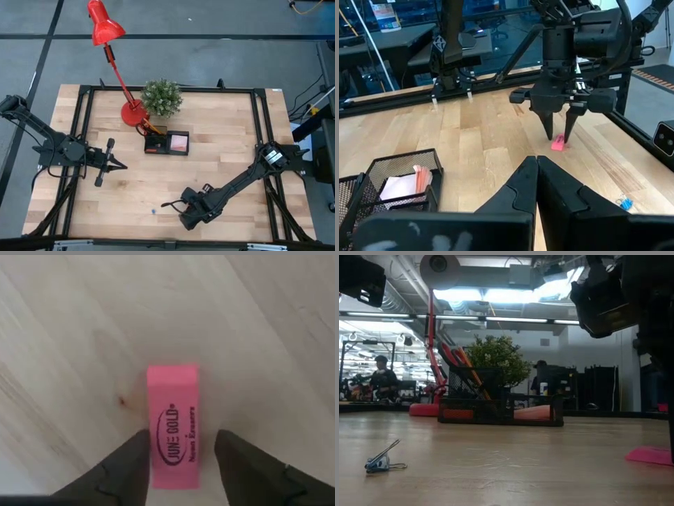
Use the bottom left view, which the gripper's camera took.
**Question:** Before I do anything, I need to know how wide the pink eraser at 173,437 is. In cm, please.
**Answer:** Somewhere near 1.7 cm.

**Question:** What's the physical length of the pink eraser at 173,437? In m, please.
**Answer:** About 0.044 m, I think.

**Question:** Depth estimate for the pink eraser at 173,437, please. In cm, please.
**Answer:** Estimated at 9.0 cm.

